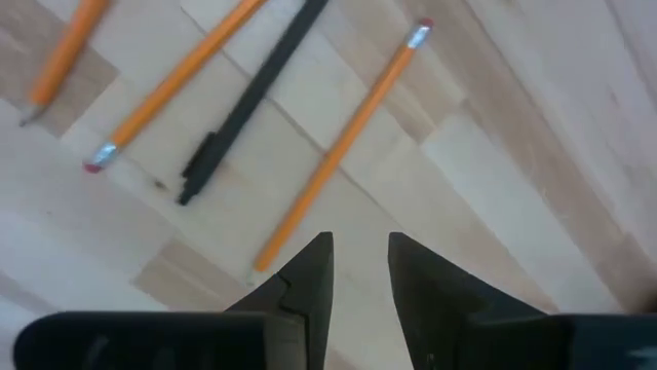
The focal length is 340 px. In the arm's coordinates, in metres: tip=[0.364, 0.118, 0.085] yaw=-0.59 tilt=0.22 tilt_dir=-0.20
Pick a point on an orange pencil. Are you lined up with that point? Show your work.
Orange pencil: pixel (324, 171)
Going straight down, the gripper lands at: (316, 175)
Gap right in the picture ≈ 0.006 m
Gap up in the picture ≈ 0.003 m
Picture right, in the arm's axes = (cos(yaw), sin(yaw)) = (cos(-0.59), sin(-0.59)) = (0.831, -0.556)
Picture up, in the arm's axes = (-sin(yaw), cos(yaw)) = (0.556, 0.831)
Move = gap right × picture right + gap up × picture up = 0.006 × (0.831, -0.556) + 0.003 × (0.556, 0.831) = (0.007, -0.001) m
Target = tip + move = (0.364, 0.118) + (0.007, -0.001) = (0.371, 0.117) m
Length of the move = √(0.007² + (-0.001)²) = 0.007 m
Lined up (within 0.02 m)? 0.007 < 0.02, so yes
